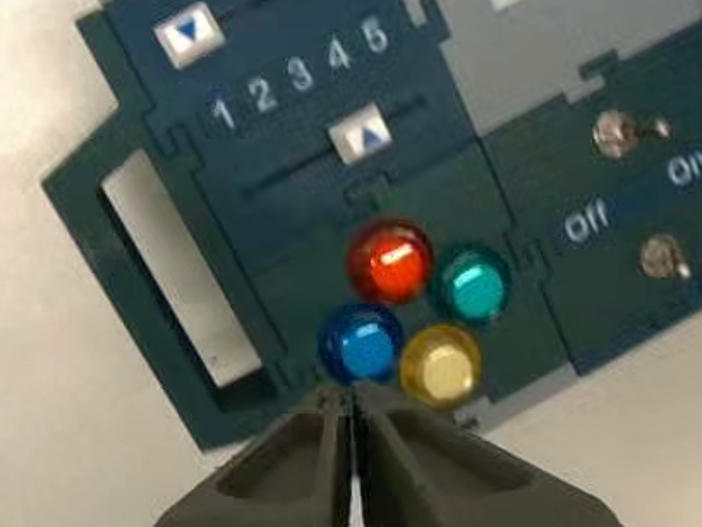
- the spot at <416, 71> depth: 27.3 cm
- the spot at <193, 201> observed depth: 26.5 cm
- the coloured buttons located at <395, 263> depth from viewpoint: 27.4 cm
